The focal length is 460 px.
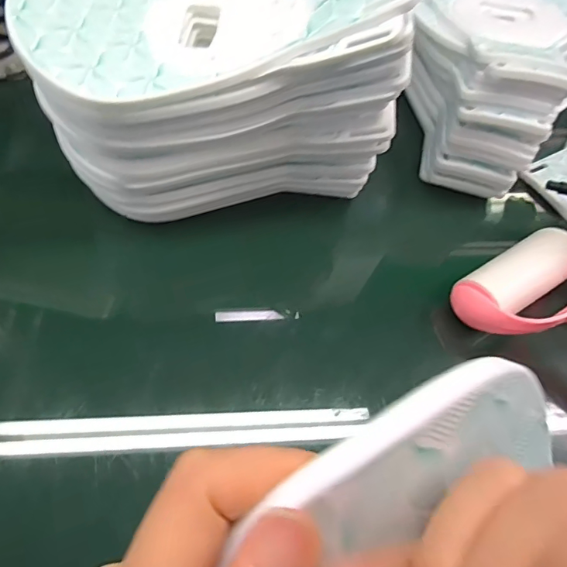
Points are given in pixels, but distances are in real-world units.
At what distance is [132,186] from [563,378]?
14.56 inches

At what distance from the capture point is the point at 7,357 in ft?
3.559

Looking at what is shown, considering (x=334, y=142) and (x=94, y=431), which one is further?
(x=94, y=431)

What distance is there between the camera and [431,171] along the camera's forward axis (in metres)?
0.454

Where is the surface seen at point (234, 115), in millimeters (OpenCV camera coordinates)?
(-35, -117, 312)

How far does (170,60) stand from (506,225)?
2.249ft

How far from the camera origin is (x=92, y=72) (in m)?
0.261

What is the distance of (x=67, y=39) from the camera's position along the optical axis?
26.8 centimetres

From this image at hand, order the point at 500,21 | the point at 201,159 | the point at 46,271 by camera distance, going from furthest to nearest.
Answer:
1. the point at 46,271
2. the point at 500,21
3. the point at 201,159

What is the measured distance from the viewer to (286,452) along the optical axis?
11.8cm

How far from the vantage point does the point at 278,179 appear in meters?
0.403

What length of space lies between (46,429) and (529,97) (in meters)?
1.078

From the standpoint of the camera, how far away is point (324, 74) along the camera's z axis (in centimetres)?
29.2

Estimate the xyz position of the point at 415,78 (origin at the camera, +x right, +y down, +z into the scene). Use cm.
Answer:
(13.6, -21.5, 49.0)

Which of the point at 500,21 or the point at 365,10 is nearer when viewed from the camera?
the point at 365,10

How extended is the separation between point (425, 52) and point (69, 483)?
0.810 m

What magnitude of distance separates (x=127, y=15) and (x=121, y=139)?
0.091m

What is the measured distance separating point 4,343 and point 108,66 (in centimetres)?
103.7

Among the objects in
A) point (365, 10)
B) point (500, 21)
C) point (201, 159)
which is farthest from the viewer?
point (500, 21)

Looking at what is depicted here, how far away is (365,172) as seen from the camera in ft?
1.299

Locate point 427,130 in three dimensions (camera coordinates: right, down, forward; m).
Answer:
(0.147, -0.159, 0.488)

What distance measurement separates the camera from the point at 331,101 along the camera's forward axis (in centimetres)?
31.1

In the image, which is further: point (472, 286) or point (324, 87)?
point (472, 286)
